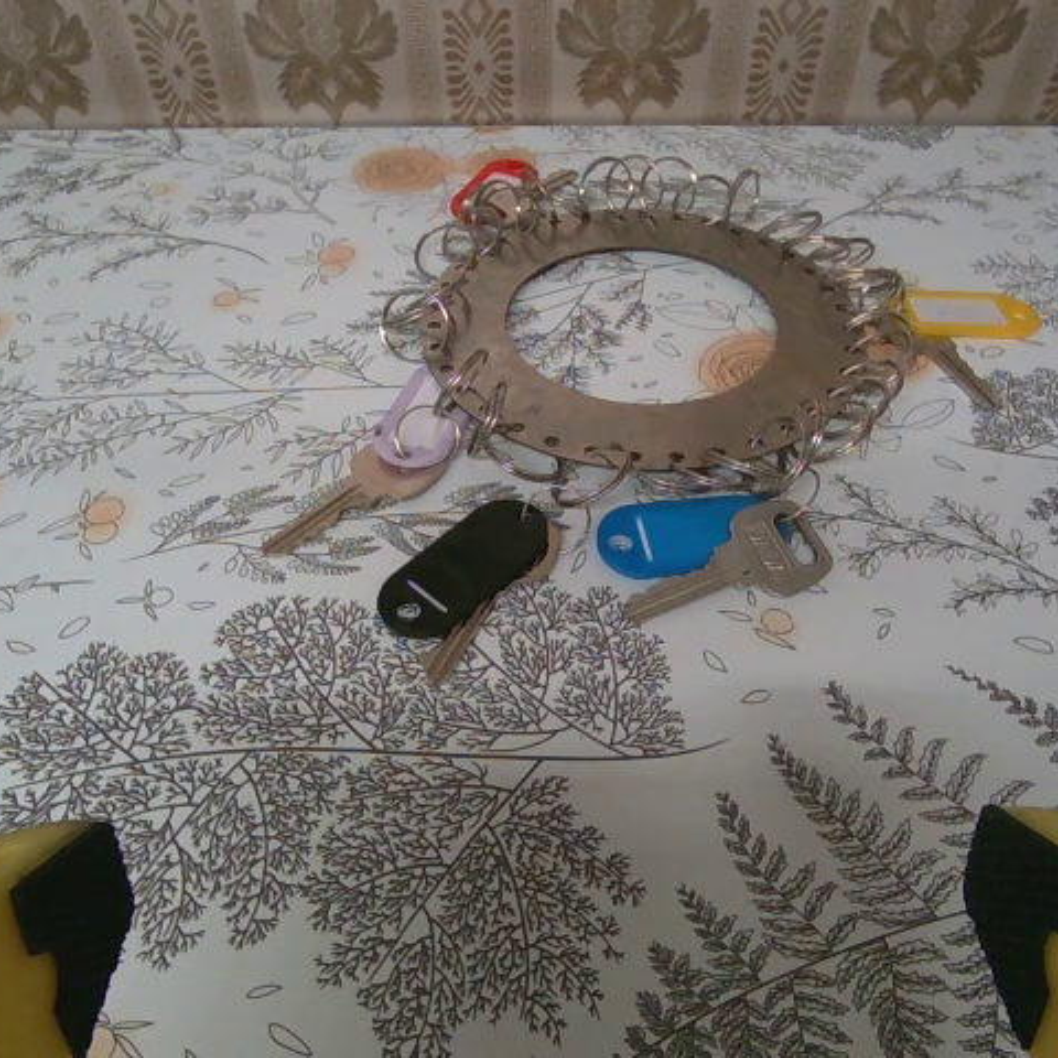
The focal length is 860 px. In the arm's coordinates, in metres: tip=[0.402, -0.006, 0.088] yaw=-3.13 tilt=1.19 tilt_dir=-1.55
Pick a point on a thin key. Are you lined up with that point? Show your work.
Thin key: pixel (759, 556)
Going straight down, the gripper lands at: (552, 1028)
Gap right in the image ≈ 0.054 m
Gap up in the image ≈ 0.102 m
Image right, in the arm's axes = (cos(yaw), sin(yaw)) = (cos(-3.13), sin(-3.13)) = (-1.000, -0.012)
Image up, in the arm's axes = (-sin(yaw), cos(yaw)) = (0.012, -1.000)
Move = gap right · image right + gap up · image up = 0.054 · (-1.000, -0.012) + 0.102 · (0.012, -1.000) = (-0.053, -0.103) m
Goal = tip + move = (0.402, -0.006) + (-0.053, -0.103) = (0.349, -0.109) m
Distance to move = √((-0.053)² + (-0.103)²) = 0.116 m
Lined up (within 0.02 m)? 0.116 ≥ 0.02, so no
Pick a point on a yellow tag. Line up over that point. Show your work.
Yellow tag: pixel (940, 314)
Going straight down, the gripper lands at: (552, 1028)
Gap right in the image ≈ 0.132 m
Gap up in the image ≈ 0.205 m
Image right, in the arm's axes = (cos(yaw), sin(yaw)) = (cos(-3.13), sin(-3.13)) = (-1.000, -0.012)
Image up, in the arm's axes = (-sin(yaw), cos(yaw)) = (0.012, -1.000)
Move = gap right · image right + gap up · image up = 0.132 · (-1.000, -0.012) + 0.205 · (0.012, -1.000) = (-0.130, -0.207) m
Goal = tip + move = (0.402, -0.006) + (-0.130, -0.207) = (0.272, -0.213) m
Distance to move = √((-0.130)² + (-0.207)²) = 0.244 m
Lined up before moving (within 0.02 m)? 0.244 ≥ 0.02, so no
